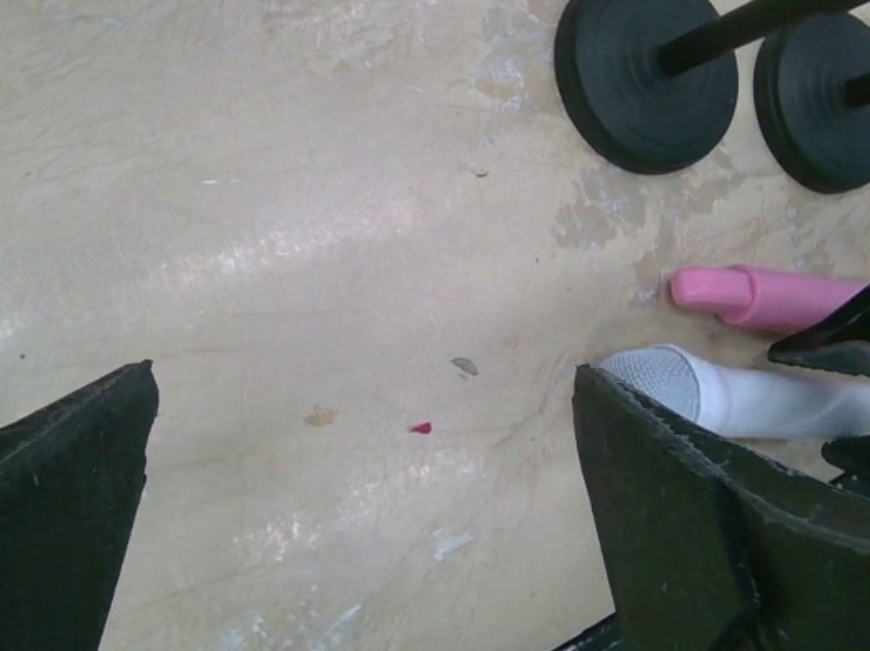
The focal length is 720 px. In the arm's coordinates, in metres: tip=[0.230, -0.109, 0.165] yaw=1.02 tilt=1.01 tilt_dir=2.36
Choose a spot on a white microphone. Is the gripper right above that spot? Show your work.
White microphone: at (747, 403)
Going straight down, the gripper lands at: (246, 364)
Error right in the picture ~ 0.228 m
Error up in the picture ~ -0.018 m
Picture right, in the arm's axes = (cos(yaw), sin(yaw)) = (cos(1.02), sin(1.02)) = (0.523, 0.852)
Picture up, in the arm's axes = (-sin(yaw), cos(yaw)) = (-0.852, 0.523)
Move = error right * picture right + error up * picture up = 0.228 * (0.523, 0.852) + (-0.018) * (-0.852, 0.523) = (0.135, 0.185) m
Target = tip + move = (0.230, -0.109) + (0.135, 0.185) = (0.365, 0.076) m
Length of the move = sqrt(0.135**2 + 0.185**2) = 0.229 m
Lined up (within 0.02 m)? 0.229 >= 0.02, so no
